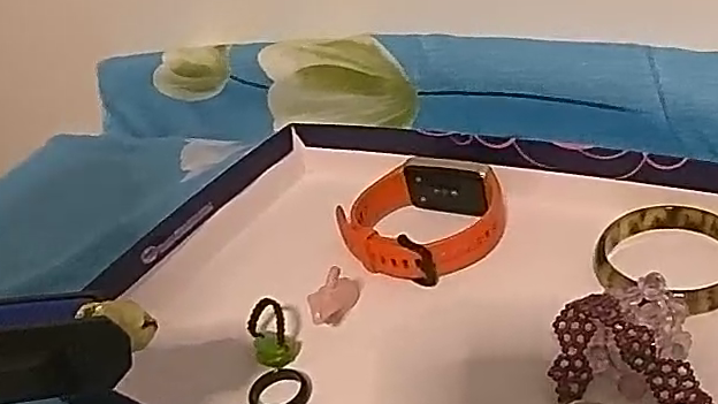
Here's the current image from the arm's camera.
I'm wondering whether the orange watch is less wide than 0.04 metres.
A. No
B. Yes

A

